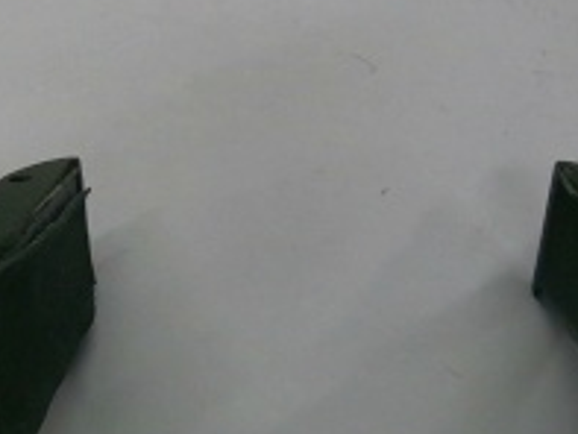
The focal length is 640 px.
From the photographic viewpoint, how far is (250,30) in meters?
0.133

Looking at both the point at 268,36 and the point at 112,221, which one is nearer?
the point at 112,221

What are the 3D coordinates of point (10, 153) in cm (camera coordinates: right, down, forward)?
(-5.2, -1.2, 11.7)

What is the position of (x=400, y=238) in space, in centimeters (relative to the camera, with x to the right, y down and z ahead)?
(2.0, 0.4, 11.2)

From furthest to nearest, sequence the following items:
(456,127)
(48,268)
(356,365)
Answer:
(456,127) > (356,365) > (48,268)

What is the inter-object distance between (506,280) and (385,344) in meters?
0.024

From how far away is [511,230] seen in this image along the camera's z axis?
11.4 centimetres

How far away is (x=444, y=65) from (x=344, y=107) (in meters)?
0.024

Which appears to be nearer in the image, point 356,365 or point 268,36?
point 356,365

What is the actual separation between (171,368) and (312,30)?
0.075 m

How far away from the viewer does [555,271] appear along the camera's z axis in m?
0.092

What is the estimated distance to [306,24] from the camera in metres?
0.135

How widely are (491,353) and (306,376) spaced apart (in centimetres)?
3.0

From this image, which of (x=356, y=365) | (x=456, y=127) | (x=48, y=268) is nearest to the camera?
(x=48, y=268)

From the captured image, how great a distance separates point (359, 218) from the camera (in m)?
0.114

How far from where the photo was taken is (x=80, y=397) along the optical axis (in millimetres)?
98

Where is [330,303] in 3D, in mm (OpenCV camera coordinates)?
(7, 14, 106)

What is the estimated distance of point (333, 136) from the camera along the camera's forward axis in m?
0.122

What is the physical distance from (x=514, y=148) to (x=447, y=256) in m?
0.028

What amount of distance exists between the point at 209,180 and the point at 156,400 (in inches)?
1.58

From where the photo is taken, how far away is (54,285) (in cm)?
7.5

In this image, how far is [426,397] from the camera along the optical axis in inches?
3.93
